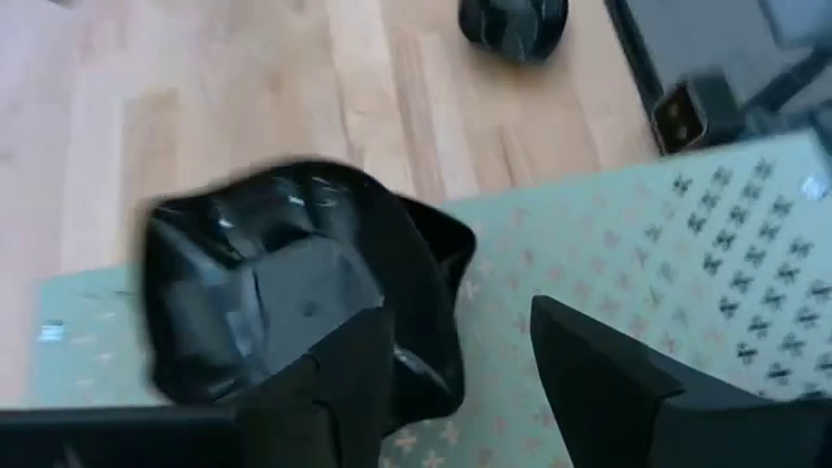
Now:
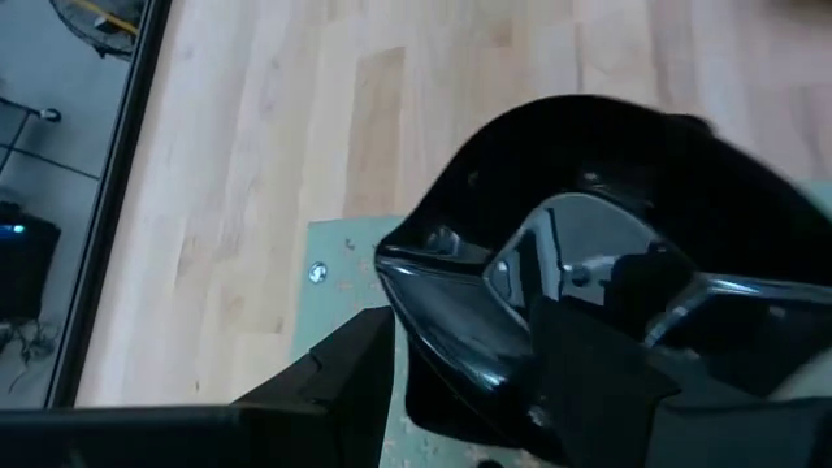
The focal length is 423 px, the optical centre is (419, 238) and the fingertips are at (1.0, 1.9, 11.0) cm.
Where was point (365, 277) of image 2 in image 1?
[110, 325]
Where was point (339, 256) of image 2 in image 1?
[79, 311]
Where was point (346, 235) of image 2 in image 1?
[87, 288]
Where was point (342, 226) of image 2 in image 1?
[82, 279]
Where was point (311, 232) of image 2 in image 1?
[47, 288]
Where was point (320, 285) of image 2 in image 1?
[53, 343]
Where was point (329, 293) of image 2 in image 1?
[67, 348]
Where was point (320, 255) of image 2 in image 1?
[55, 313]
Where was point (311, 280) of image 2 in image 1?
[42, 341]
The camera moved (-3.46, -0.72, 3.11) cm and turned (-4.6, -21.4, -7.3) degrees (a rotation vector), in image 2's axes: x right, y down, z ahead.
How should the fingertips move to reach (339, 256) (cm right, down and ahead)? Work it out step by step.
In image 1: (79, 311)
Lens distortion: too large to triangulate
Estimated depth ≈ 17.7 cm
Right of the camera = (x - centre x) * depth / focal length = (339 - 419) * 17.7 / 423 = -3.3 cm
Down from the camera = (y - centre y) * depth / focal length = (256 - 238) * 17.7 / 423 = 0.8 cm
From the fingertips = (right, down, depth) - fingertips = (-3.3, 0.8, 17.7) - (1.0, 1.9, 11.0) = (-4.3, -1.1, 6.7) cm
If I closed now, would that point be between the fingertips? no
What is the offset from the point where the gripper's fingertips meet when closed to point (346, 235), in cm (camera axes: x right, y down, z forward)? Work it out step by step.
In image 1: (87, 288)
Lens distortion: too large to triangulate
Estimated depth ≈ 17.8 cm
Right of the camera = (x - centre x) * depth / focal length = (346 - 419) * 17.8 / 423 = -3.1 cm
Down from the camera = (y - centre y) * depth / focal length = (235 - 238) * 17.8 / 423 = -0.1 cm
From the fingertips = (right, down, depth) - fingertips = (-3.1, -0.1, 17.8) - (1.0, 1.9, 11.0) = (-4.1, -2.0, 6.8) cm
If I closed now, would that point be between the fingertips? no
